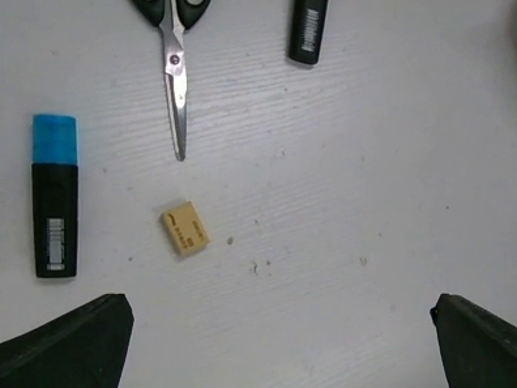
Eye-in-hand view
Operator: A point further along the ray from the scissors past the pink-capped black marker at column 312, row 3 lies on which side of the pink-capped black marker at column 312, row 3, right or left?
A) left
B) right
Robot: B)
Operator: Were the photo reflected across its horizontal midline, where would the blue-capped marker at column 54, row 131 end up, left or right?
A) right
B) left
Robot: B)
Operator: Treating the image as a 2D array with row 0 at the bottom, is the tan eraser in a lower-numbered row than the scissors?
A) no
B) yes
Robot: B)
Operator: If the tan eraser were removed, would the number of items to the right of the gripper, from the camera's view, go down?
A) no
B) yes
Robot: A)
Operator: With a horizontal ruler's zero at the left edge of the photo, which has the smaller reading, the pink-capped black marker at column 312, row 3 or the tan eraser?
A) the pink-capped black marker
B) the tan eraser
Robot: B)
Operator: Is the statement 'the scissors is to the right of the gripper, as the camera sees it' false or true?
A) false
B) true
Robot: A)
